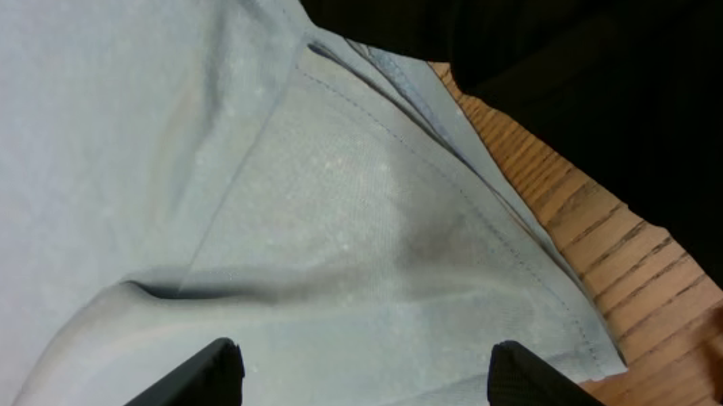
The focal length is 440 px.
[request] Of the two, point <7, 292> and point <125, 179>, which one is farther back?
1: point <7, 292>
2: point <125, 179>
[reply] 1
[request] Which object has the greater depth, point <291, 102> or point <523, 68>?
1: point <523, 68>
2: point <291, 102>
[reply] 2
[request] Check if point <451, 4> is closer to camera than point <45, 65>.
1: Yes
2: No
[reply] 1
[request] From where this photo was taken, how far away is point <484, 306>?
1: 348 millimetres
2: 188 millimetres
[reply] 2
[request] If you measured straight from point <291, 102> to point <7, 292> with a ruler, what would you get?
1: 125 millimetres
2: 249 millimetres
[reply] 2
